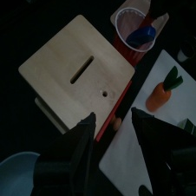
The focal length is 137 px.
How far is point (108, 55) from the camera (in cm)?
26.8
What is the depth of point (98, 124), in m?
0.219
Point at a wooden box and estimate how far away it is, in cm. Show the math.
Position in the image: (74, 69)
Endpoints: (50, 108), (113, 48)
Apparent span = sqrt((113 - 50)**2 + (108 - 48)**2) = 87 px
True span ~ 14.7 cm
Distance = focal length * true span / apparent span = 137 * 14.7 / 87 = 23.1 cm
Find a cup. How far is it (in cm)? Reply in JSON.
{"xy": [131, 24], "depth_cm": 35.5}
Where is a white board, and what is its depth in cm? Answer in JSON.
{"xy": [178, 121], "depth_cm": 39.0}
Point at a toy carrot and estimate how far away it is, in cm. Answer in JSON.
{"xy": [162, 94], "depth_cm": 31.0}
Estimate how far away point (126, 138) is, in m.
0.335
